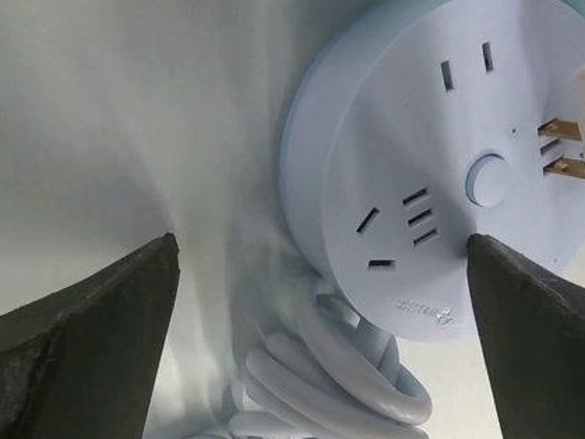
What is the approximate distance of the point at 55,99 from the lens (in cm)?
13.0

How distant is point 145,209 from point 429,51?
0.275ft

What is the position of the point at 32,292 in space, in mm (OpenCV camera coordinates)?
(-68, 19, 148)

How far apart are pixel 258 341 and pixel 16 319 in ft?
0.315

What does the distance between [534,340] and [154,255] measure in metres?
0.087

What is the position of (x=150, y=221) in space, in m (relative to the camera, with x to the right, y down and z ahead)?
(-0.038, 0.000, 0.151)

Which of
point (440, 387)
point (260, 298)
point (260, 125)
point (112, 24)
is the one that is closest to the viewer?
point (112, 24)

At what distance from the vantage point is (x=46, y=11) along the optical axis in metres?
0.121

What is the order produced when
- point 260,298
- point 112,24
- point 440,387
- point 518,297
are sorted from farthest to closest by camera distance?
point 440,387 > point 260,298 > point 112,24 > point 518,297

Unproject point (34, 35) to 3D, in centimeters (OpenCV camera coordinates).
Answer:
(-5.8, -4.1, 12.2)

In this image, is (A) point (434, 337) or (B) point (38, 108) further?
(A) point (434, 337)

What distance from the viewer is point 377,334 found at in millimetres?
156

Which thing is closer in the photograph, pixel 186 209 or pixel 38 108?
pixel 38 108

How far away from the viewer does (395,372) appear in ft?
0.537

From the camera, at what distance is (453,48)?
12.7 centimetres

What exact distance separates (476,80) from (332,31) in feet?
0.134

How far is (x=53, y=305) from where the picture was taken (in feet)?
0.326

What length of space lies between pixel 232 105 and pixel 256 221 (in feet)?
0.117

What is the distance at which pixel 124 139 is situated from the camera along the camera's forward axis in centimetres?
13.9

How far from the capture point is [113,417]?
0.369 feet

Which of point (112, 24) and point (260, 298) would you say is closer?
point (112, 24)

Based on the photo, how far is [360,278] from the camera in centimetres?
14.2

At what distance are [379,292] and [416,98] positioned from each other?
52 millimetres
